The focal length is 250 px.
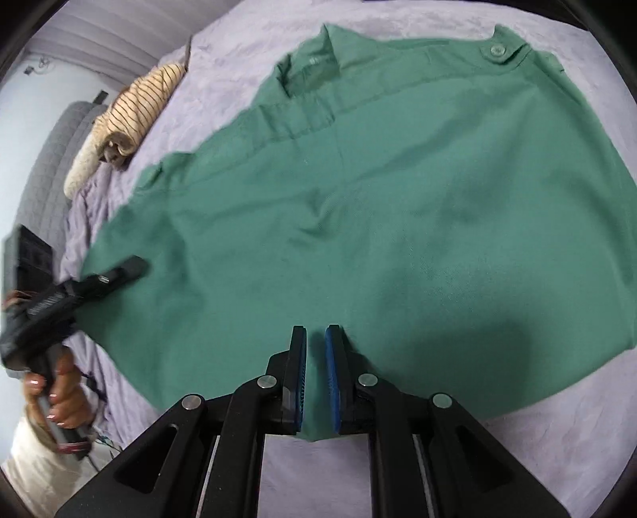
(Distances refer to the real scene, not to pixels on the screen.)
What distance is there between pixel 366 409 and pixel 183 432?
0.055 metres

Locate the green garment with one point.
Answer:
(378,199)

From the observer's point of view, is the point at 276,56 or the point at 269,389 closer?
the point at 269,389

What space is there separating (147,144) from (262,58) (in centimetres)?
40.1

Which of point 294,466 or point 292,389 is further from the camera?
point 294,466

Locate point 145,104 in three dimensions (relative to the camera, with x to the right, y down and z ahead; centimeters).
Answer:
(-46.8, -44.1, 44.1)

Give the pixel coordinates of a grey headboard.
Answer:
[48,159]

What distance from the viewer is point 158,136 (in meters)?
0.411

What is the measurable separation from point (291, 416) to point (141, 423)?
364 millimetres

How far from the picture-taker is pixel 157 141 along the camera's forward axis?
0.407 meters

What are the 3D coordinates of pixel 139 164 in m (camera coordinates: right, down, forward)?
(-0.436, -0.249, 0.456)

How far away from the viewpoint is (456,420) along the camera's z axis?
5.0 centimetres

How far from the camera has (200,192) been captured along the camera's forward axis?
193mm

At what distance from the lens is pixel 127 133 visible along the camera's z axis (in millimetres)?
457

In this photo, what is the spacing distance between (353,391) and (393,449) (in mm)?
29

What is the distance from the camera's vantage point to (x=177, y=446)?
4.2 centimetres

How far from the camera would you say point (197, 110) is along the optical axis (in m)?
0.317

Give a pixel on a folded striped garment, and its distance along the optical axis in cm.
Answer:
[135,108], 43.2 cm

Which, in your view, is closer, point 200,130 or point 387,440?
point 387,440

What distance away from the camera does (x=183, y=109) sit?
1.181 feet
